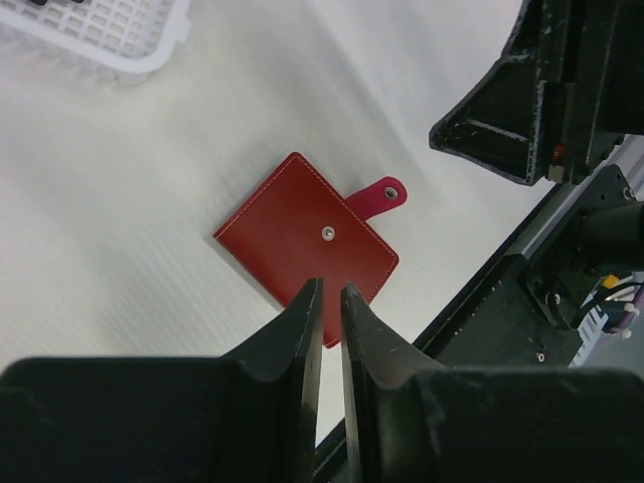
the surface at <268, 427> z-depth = 5.2 centimetres
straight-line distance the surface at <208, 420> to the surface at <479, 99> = 22.7 centimetres
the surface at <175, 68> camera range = 23.8 centimetres
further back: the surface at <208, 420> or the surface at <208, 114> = the surface at <208, 114>
